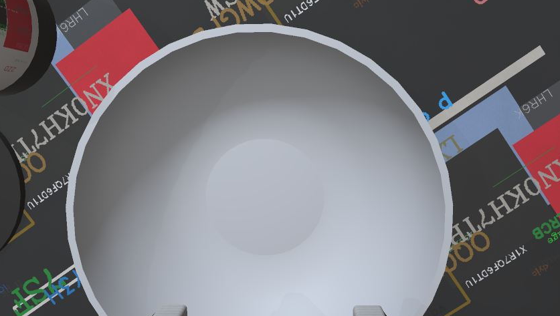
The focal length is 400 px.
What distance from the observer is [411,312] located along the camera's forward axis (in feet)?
0.54

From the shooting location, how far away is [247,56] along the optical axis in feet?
0.57

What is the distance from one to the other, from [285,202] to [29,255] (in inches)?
5.57

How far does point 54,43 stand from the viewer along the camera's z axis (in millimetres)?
202

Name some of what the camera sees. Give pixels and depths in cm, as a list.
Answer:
- bowl (259, 184): 20.5 cm

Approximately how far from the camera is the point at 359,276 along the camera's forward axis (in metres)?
0.19

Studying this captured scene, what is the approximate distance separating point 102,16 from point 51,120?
0.196 ft

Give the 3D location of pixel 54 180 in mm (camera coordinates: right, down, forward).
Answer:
(-119, 12, 212)

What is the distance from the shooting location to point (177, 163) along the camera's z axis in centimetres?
20.0

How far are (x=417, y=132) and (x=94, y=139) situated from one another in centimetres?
12.9

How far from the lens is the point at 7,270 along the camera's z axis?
0.716 ft

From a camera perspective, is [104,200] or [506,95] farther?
[506,95]

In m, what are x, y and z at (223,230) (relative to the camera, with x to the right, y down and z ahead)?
(-0.029, 0.038, 0.208)

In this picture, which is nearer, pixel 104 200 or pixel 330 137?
pixel 104 200

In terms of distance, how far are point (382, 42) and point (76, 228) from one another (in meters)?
0.16

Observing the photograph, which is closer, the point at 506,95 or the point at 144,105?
the point at 144,105

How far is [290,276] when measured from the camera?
0.682ft

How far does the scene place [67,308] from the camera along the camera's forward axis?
220 millimetres
